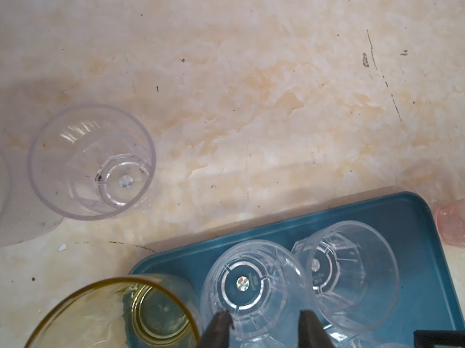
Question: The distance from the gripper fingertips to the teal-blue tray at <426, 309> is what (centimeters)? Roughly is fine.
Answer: Roughly 33 cm.

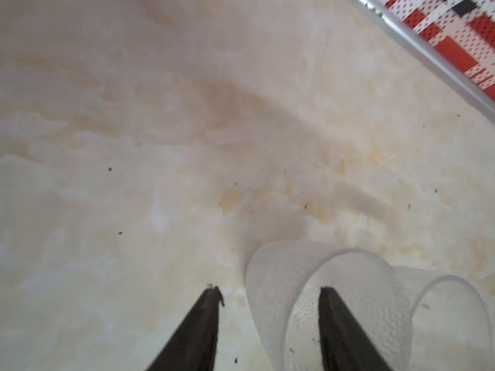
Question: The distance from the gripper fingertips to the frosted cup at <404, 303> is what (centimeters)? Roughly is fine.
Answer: Roughly 9 cm.

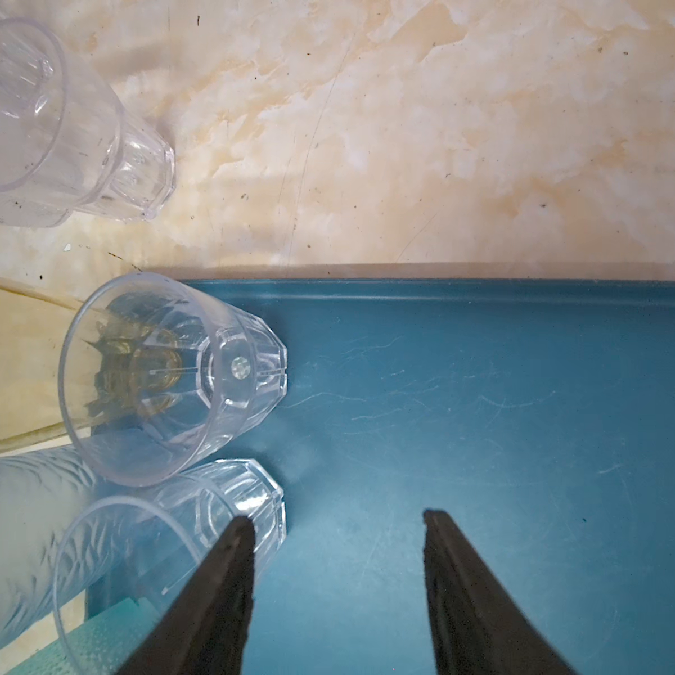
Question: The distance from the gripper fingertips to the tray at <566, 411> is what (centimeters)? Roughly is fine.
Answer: Roughly 16 cm.

